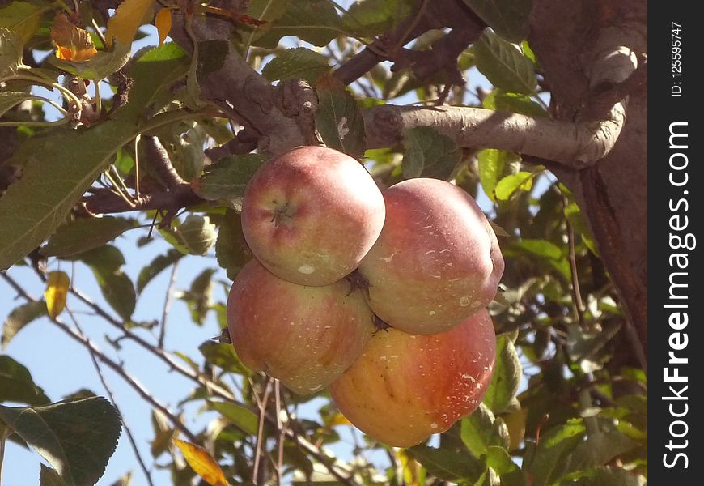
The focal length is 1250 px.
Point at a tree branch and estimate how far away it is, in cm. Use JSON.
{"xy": [499, 131], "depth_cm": 66.4}
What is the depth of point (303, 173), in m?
0.507
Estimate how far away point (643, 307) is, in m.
0.730
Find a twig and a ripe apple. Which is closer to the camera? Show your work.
Twig: at (574, 270), depth: about 94.3 cm
Ripe apple: at (417, 381), depth: about 56.1 cm
Depths: 56.1 < 94.3
Answer: ripe apple
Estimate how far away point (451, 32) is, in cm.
80.3
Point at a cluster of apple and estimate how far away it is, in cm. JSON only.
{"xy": [368, 290], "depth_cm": 53.5}
